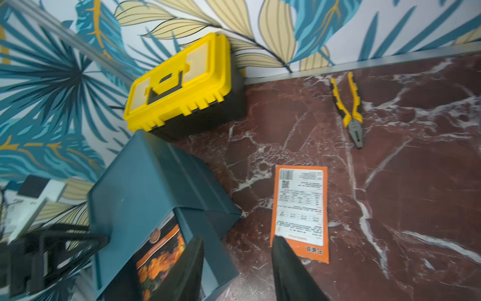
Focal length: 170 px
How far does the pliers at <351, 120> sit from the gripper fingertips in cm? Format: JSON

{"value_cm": 37.5}

